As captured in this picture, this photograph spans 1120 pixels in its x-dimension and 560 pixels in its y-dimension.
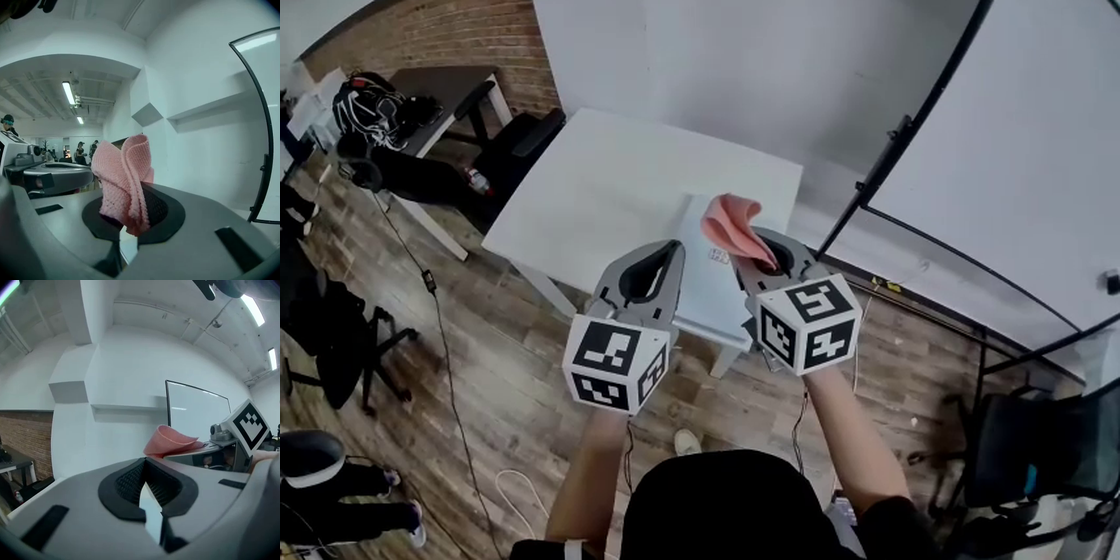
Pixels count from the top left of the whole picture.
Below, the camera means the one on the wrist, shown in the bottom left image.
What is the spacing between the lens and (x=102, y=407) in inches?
32.55

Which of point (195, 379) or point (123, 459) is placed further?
point (195, 379)

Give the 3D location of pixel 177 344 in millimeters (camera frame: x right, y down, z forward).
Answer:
(690, -1430, 1148)

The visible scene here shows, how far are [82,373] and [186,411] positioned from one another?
0.994 m

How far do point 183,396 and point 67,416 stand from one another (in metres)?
1.134

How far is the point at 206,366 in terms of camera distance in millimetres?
1225

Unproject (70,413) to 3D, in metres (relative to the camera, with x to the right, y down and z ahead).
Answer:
(-0.648, -0.062, 0.646)

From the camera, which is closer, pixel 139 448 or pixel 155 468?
pixel 155 468

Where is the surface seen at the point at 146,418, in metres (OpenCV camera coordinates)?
(0.079, -0.016, 0.954)

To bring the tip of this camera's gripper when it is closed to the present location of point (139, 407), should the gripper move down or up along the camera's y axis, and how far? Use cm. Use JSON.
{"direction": "up", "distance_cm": 18.1}

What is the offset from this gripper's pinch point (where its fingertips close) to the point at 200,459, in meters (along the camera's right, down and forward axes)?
(0.078, 0.007, -0.012)

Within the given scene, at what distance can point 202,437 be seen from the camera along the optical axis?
0.717 m

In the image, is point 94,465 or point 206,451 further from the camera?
point 94,465

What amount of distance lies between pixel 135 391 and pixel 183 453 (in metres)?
0.778

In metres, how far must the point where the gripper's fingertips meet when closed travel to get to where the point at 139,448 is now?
0.816

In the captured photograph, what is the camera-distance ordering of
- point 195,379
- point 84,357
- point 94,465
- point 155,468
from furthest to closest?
point 195,379 → point 94,465 → point 84,357 → point 155,468

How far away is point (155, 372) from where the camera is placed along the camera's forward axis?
2.976 feet

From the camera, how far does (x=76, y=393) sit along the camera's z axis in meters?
0.612

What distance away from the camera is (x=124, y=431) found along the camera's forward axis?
0.887 metres

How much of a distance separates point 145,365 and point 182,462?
3.516 ft

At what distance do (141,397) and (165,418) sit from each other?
0.401 meters

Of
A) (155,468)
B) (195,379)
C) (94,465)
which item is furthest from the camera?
(195,379)

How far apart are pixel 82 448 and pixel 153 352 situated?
4.745 ft

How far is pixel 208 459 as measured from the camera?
0.094 metres

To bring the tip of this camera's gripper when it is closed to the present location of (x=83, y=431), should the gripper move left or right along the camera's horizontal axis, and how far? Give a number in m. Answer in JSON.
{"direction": "left", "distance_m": 0.514}

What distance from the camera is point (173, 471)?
0.067m

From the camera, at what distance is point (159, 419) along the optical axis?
98.0 cm
